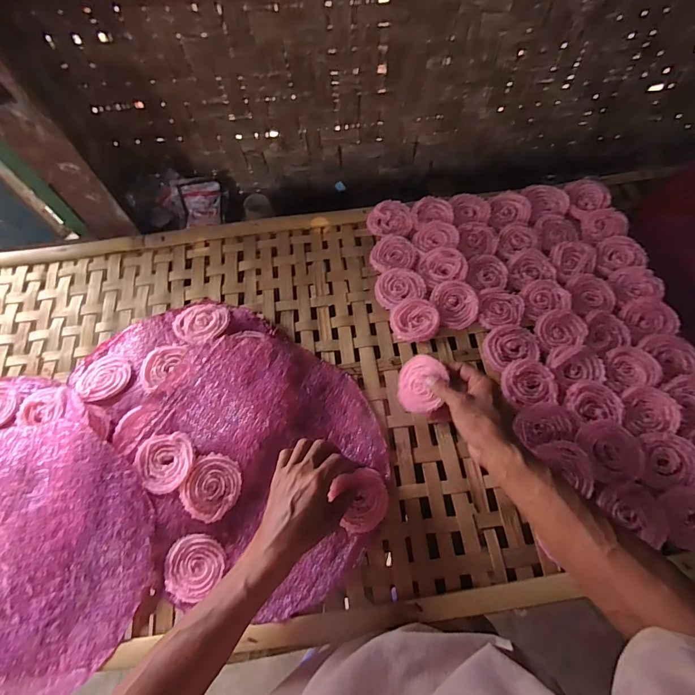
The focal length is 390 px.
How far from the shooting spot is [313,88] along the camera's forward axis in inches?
25.21

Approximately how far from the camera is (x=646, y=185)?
0.693 m

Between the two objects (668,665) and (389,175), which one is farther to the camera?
(389,175)

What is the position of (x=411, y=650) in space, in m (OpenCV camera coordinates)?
(0.062, 0.291, 0.370)

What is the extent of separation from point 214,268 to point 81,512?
0.388 m

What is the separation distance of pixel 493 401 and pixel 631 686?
247mm

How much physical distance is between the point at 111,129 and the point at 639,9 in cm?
85.5

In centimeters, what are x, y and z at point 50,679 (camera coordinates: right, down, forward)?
(-32.0, 35.8, 41.6)

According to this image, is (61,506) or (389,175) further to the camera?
(389,175)

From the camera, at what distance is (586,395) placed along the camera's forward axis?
0.518m

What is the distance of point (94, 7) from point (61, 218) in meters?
0.360

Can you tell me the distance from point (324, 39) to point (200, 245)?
366mm

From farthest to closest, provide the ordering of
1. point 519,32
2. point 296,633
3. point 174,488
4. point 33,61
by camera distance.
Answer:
1. point 519,32
2. point 33,61
3. point 174,488
4. point 296,633

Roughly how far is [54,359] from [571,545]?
0.711m

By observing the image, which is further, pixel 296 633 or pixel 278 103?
pixel 278 103

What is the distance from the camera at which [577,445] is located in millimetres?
494

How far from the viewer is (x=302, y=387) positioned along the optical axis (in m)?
0.541

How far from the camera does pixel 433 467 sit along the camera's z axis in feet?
1.653

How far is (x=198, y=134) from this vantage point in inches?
27.54

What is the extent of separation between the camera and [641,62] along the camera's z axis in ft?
2.109

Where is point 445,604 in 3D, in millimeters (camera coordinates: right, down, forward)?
(110, 288, 433)

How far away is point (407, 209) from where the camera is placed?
2.167ft

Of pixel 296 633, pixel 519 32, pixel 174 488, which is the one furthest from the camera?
pixel 519 32
